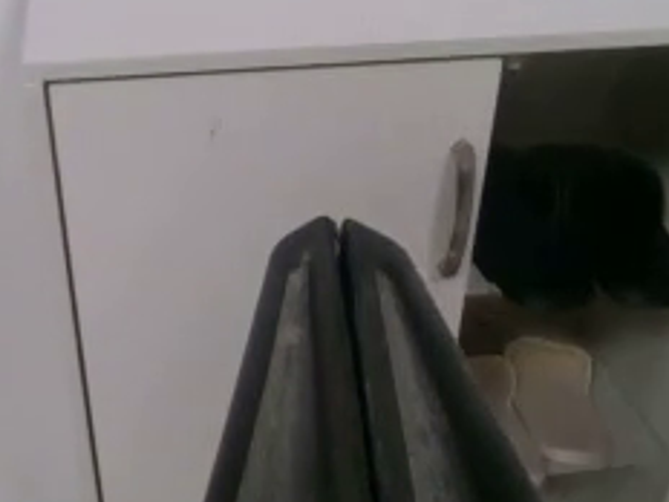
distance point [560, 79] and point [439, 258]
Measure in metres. Estimated: 0.333 m.
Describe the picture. A closed dark gripper points at a white cabinet door with a metal handle, beside an open compartment holding a dark object and beige slippers.
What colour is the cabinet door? The cabinet door is white.
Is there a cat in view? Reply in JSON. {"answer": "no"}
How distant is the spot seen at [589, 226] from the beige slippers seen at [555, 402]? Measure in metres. Around 0.219 m, point to point.
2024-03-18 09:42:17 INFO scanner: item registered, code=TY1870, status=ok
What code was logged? The code was TY1870.
